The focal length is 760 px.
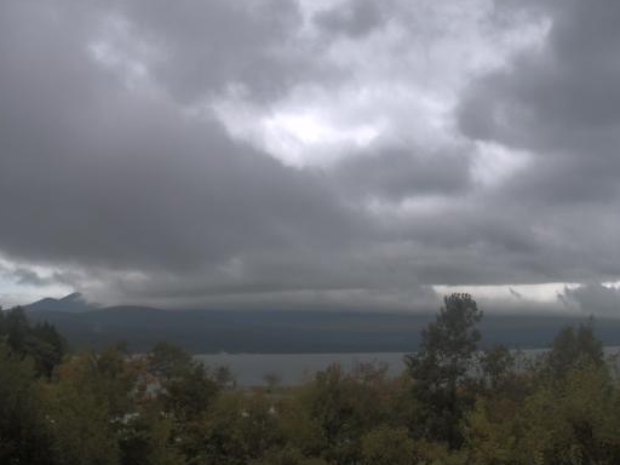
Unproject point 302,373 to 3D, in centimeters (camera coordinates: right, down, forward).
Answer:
(-23, 417, 2222)

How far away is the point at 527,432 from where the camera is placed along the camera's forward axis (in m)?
10.5

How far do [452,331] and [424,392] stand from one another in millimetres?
3253

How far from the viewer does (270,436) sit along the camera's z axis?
17.9 meters

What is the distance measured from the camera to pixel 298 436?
17166 mm

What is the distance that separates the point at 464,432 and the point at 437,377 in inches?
842

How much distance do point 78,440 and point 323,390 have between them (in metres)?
9.74

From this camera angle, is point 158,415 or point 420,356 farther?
point 420,356

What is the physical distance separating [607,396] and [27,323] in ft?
230

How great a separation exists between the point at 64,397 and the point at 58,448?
334 cm

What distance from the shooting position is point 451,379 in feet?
106

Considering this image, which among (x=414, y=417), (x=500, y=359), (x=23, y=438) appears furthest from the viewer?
(x=500, y=359)

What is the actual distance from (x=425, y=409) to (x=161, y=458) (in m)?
17.7

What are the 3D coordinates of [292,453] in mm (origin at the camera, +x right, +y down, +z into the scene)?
(-355, 4477, 15225)

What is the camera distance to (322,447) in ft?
56.2

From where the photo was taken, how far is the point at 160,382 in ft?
100

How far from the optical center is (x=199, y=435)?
20.5 meters

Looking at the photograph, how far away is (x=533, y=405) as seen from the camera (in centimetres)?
1114

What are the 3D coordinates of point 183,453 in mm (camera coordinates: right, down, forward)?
(-3258, 5696, 19412)

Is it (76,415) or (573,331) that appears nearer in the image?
(76,415)

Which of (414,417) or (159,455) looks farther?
(414,417)

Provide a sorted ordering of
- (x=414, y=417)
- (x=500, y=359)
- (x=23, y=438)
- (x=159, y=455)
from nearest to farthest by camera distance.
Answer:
1. (x=23, y=438)
2. (x=159, y=455)
3. (x=414, y=417)
4. (x=500, y=359)

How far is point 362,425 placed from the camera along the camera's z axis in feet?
61.1
